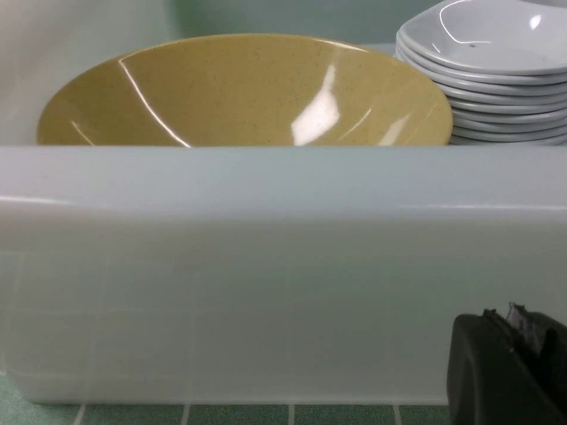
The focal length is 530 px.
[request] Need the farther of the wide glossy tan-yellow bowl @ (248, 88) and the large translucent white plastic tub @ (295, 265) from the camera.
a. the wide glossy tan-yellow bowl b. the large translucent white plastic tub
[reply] a. the wide glossy tan-yellow bowl
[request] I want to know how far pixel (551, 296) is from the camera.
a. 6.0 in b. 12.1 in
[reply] a. 6.0 in
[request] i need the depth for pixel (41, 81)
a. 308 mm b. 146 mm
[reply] a. 308 mm
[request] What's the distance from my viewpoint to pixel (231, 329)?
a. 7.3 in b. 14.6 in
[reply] a. 7.3 in
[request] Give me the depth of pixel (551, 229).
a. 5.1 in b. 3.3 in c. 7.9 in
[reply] a. 5.1 in
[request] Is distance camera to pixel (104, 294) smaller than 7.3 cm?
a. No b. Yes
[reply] a. No
